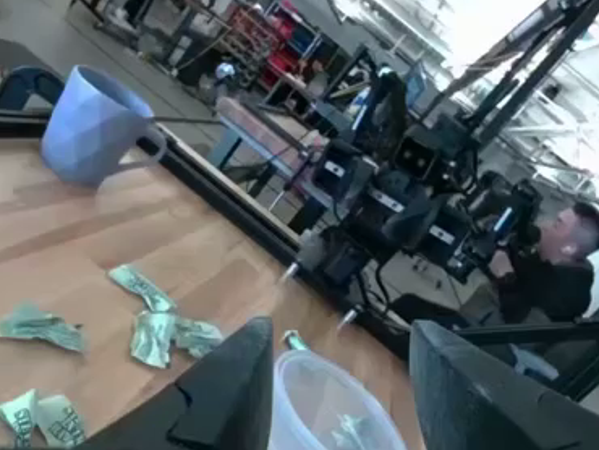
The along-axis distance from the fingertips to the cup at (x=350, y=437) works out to 8.5 inches.
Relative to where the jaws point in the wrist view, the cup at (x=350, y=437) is 7.7 inches down.
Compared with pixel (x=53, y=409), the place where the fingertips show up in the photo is higher.
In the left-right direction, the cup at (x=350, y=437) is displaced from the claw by 1.0 inches to the right.
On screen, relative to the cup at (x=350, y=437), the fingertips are higher.
